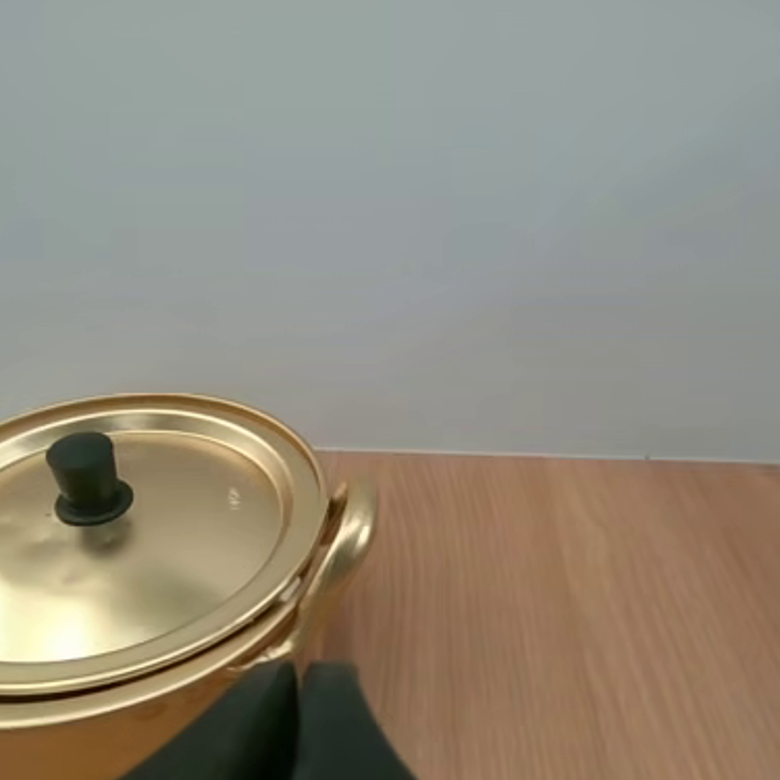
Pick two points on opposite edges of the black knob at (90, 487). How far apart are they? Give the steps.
Real span ≈ 3.1 cm
Opposite edges: (81, 432), (97, 522)
Span in the image = √((97 - 81)² + (522 - 432)²) = 91 px
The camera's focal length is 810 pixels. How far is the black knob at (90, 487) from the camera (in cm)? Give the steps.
Depth = focal length × real span / span in the image = 810 × 3.1 / 91 = 27.6 cm
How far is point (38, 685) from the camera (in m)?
0.215
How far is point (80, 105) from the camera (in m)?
0.401
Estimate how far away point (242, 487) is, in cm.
29.9
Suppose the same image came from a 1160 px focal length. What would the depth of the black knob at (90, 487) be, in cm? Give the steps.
Depth = focal length × real span / span in the image = 1160 × 3.1 / 91 = 39.5 cm
